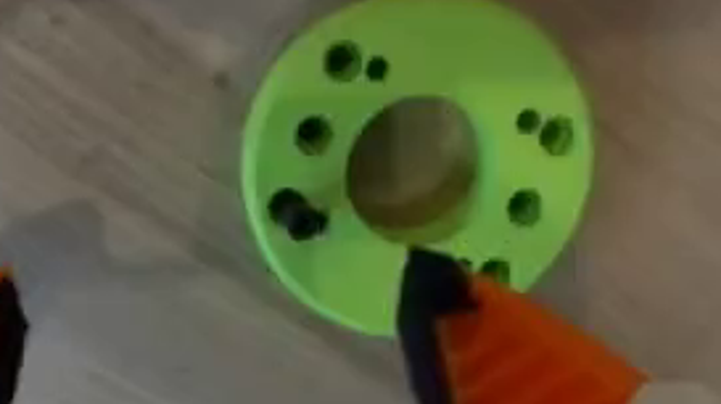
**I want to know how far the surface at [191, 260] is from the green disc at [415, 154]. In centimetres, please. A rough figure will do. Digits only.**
7

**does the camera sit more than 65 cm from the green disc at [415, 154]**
No

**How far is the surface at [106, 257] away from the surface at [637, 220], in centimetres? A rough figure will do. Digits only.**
15

